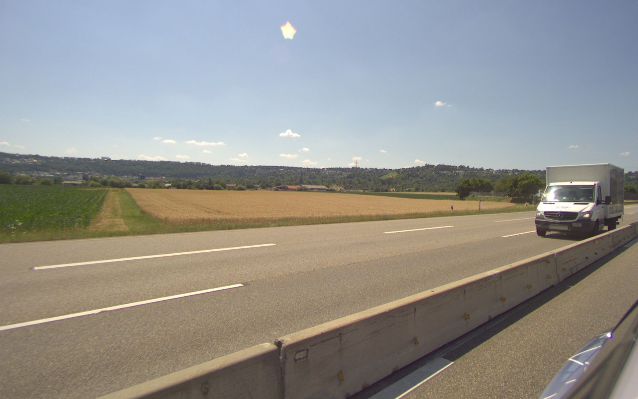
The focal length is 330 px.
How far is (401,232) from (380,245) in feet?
14.5

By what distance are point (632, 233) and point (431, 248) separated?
823 cm

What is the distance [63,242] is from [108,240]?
121 cm

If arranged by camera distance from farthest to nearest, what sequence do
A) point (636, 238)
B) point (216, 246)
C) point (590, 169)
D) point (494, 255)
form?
1. point (590, 169)
2. point (636, 238)
3. point (216, 246)
4. point (494, 255)

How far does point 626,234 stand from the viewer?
11101 mm

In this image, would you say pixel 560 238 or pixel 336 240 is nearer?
pixel 336 240

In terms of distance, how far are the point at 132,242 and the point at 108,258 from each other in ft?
9.56

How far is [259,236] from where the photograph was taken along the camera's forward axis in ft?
40.8

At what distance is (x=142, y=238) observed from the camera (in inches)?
451

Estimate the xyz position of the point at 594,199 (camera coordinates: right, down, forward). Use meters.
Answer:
(10.87, 0.16, 12.82)

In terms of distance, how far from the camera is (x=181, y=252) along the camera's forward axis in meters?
8.81

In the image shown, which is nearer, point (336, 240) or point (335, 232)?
point (336, 240)

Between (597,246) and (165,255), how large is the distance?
1073 cm

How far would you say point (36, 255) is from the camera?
8.18 meters

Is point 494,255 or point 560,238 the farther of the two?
point 560,238

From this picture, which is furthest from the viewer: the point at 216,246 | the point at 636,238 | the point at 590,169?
the point at 590,169

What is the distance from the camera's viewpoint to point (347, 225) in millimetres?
17235

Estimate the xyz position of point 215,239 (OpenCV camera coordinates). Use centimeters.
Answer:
(-347, 147, 1156)

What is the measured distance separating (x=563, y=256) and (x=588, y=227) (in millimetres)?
8353

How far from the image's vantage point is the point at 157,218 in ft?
89.8

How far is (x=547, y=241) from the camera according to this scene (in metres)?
11.6

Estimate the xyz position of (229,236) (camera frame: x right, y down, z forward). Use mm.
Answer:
(-3168, 1469, 12183)

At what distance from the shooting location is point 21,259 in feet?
25.2
